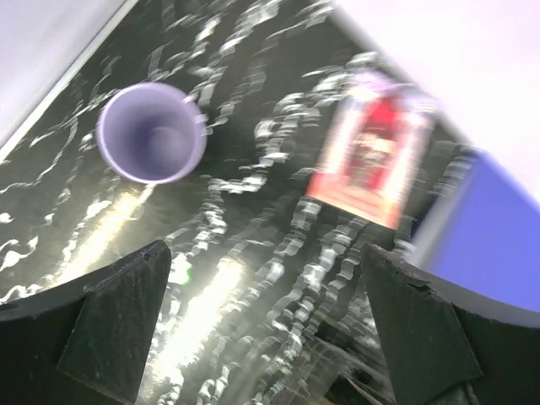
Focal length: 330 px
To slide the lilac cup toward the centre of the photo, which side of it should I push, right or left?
left
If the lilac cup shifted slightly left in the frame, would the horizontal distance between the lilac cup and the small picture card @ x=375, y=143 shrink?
no
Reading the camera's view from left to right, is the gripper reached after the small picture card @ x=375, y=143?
no
